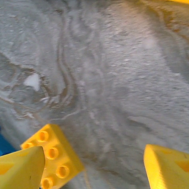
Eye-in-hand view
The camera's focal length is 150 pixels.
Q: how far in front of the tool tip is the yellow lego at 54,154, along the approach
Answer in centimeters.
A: 2.1 cm
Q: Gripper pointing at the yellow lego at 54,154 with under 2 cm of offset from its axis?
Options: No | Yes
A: No
